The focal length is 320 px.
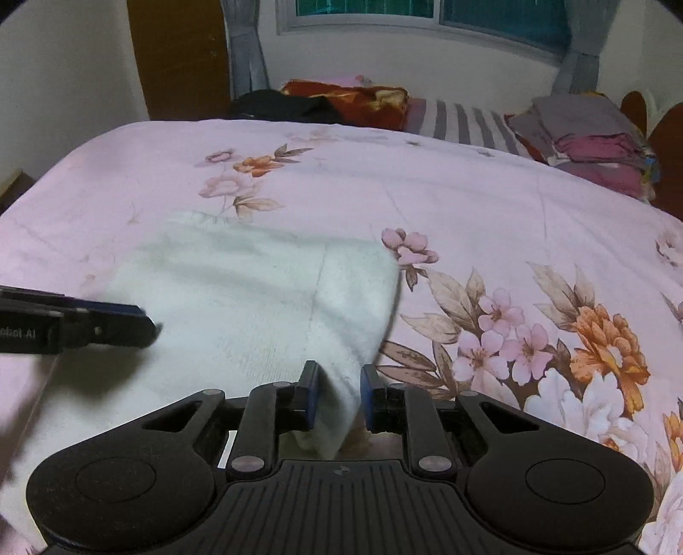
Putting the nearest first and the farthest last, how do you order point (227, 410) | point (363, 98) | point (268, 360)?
point (227, 410) → point (268, 360) → point (363, 98)

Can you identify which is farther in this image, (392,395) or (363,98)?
(363,98)

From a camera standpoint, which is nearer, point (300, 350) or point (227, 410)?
point (227, 410)

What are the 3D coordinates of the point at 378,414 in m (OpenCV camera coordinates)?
(0.012, 0.037, 0.093)

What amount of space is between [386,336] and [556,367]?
118mm

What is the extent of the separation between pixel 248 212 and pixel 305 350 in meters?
0.183

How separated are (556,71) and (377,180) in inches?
68.72

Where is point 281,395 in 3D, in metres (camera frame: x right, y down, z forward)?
(-0.019, 0.032, 0.098)

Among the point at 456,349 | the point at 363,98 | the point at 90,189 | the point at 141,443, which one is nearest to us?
the point at 141,443

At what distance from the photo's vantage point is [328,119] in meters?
0.932

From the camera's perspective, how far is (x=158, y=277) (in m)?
0.174

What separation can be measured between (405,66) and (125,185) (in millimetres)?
1623

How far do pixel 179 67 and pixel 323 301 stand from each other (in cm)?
227.8

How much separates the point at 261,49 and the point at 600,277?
77.00 inches

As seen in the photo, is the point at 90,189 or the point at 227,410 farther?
the point at 90,189

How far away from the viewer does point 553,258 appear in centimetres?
23.9

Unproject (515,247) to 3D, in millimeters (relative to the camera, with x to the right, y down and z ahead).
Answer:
(152, -42, 246)

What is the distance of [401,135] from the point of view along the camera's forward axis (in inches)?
15.95

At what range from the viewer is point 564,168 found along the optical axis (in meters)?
0.903

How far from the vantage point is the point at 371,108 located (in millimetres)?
989

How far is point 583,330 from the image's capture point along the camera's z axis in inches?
7.43

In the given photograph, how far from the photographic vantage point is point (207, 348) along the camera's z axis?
0.146 metres

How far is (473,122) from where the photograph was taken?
1.219 metres
